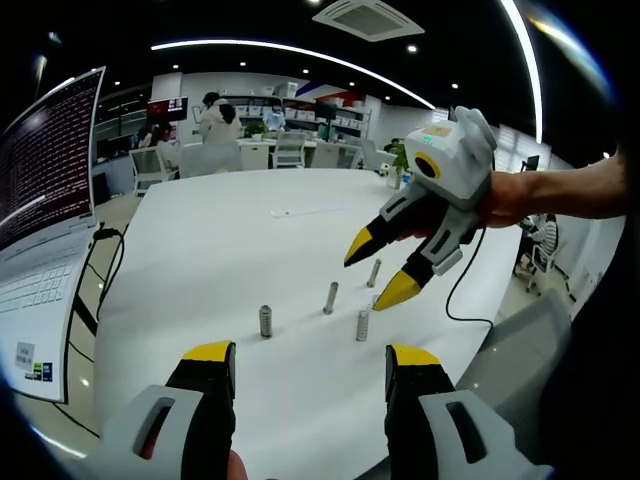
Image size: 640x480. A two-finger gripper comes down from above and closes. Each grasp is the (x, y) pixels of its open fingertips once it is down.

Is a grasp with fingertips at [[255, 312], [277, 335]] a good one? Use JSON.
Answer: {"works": true}

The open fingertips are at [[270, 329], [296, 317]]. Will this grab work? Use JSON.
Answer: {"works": false, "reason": "finger_hits_object"}

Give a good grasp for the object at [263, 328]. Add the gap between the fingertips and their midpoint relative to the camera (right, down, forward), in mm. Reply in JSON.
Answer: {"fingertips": [[253, 330], [278, 317]], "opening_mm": 40, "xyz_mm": [-64, 97, 258]}

